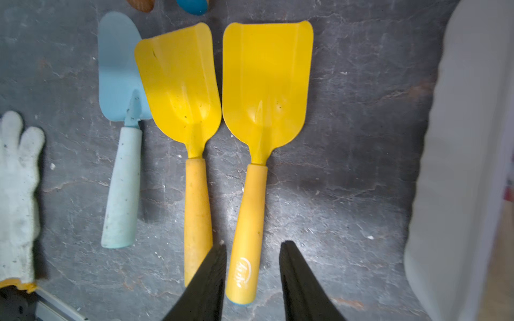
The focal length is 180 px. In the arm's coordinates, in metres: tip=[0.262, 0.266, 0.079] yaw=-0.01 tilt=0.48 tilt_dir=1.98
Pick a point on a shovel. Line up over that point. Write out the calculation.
Shovel: at (266, 51)
Where the gripper would land: (269, 213)
Gap right in the image ≈ -0.001 m
Gap up in the image ≈ 0.125 m
Image right, in the arm's axes = (cos(yaw), sin(yaw)) = (cos(-0.01), sin(-0.01)) = (1.000, -0.010)
Image up, in the arm's axes = (-sin(yaw), cos(yaw)) = (0.010, 1.000)
Move = gap right × image right + gap up × image up = -0.001 × (1.000, -0.010) + 0.125 × (0.010, 1.000) = (0.000, 0.125) m
Goal = tip + move = (0.262, 0.266) + (0.000, 0.125) = (0.262, 0.391) m
Length of the move = √(0.000² + 0.125²) = 0.125 m
Lined up already (within 0.02 m)? 0.125 ≥ 0.02, so no
